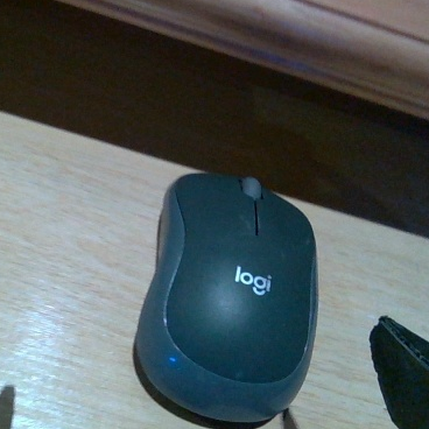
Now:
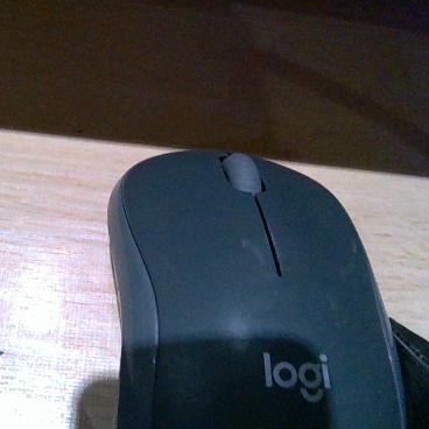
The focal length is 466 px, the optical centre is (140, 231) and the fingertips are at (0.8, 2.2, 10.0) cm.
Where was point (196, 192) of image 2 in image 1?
[220, 195]
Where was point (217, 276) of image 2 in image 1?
[222, 228]
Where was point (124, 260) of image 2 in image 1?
[168, 220]
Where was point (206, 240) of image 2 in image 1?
[220, 212]
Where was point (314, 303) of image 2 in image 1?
[271, 251]
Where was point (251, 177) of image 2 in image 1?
[255, 190]
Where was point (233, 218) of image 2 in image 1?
[238, 205]
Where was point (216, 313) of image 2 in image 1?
[217, 243]
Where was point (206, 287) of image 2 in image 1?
[215, 231]
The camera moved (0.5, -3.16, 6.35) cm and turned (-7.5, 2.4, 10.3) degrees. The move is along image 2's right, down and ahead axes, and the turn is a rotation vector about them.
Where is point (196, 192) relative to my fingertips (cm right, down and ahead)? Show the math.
Same point in image 1: (220, 195)
Lens distortion: small
Corrected for the turn = (220, 195) rotated by (7.5, -2.4, -10.3) degrees = (188, 121)
Parallax in y = 121 - 192 = -71 px
Pixels from centre = 121 - 231 = -110 px
Depth = (focal length · move down - pixels from centre · move ahead) / parallax = (466 · (-3.16) - (-110) · 6.35) / (-71) = (-1472.56 - (-698.5)) / (-71) = -774.06 / (-71) = 10.9 cm
Right of the camera = (x - centre x) · depth / focal length = (196 - 140) · 10.9 / 466 = 1.3 cm
Down from the camera = (y - centre y) · depth / focal length = (192 - 231) · 10.9 / 466 = -0.9 cm
Offset = (right, down, depth) - fingertips = (1.3, -0.9, 10.9) - (0.8, 2.2, 10.0) = (0.5, -3.1, 0.9) cm
Between the fingers? no
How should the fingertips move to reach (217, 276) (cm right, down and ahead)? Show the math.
Same point in image 1: (222, 228)
Lens distortion: small
Corrected for the turn = (222, 228) rotated by (7.5, -2.4, -10.3) degrees = (196, 154)
Parallax in y = 154 - 276 = -122 px
Pixels from centre = 154 - 231 = -77 px
Depth = (focal length · move down - pixels from centre · move ahead) / parallax = (466 · (-3.16) - (-77) · 6.35) / (-122) = (-1472.56 - (-488.95)) / (-122) = -983.61 / (-122) = 8.1 cm
Right of the camera = (x - centre x) · depth / focal length = (217 - 140) · 8.1 / 466 = 1.3 cm
Down from the camera = (y - centre y) · depth / focal length = (276 - 231) · 8.1 / 466 = 0.8 cm
Offset = (right, down, depth) - fingertips = (1.3, 0.8, 8.1) - (0.8, 2.2, 10.0) = (0.5, -1.4, -1.9) cm
Between the fingers? no
